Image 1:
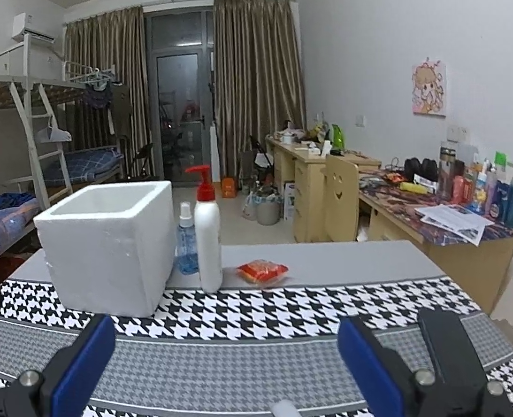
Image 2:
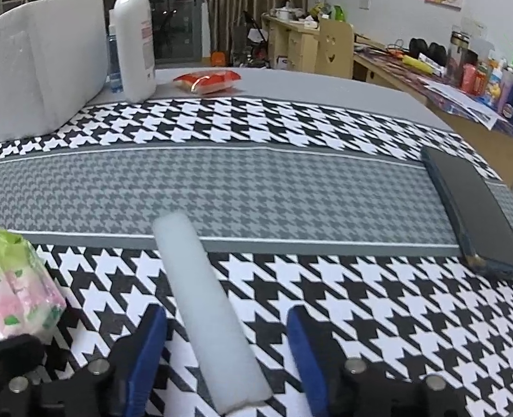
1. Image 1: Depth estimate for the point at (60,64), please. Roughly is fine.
about 3.1 metres
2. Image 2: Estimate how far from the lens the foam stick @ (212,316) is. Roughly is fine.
about 0.1 metres
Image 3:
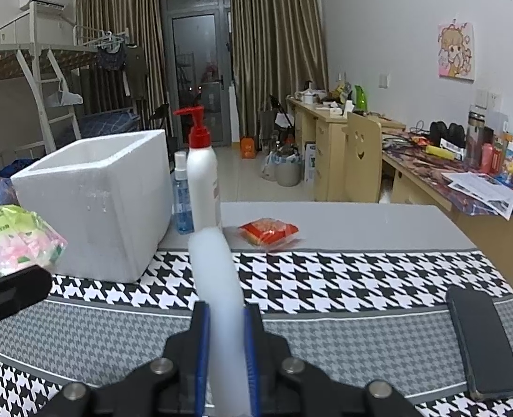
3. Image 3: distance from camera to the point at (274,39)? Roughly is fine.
about 3.3 metres
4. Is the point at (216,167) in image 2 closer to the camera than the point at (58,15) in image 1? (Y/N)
Y
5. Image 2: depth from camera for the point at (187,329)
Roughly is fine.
about 0.1 metres
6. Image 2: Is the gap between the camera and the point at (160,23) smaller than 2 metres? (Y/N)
N
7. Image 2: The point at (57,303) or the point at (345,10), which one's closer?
the point at (57,303)
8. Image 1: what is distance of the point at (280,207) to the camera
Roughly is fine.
about 2.8 metres
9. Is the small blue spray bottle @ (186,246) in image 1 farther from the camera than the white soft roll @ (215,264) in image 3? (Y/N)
Y
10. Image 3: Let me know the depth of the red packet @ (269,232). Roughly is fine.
about 0.4 metres
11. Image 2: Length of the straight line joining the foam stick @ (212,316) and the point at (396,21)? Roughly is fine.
about 1.9 metres
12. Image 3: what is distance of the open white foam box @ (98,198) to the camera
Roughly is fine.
about 0.3 metres
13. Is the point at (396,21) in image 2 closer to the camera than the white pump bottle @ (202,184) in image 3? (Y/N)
N
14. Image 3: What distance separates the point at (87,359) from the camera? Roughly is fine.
about 0.2 metres
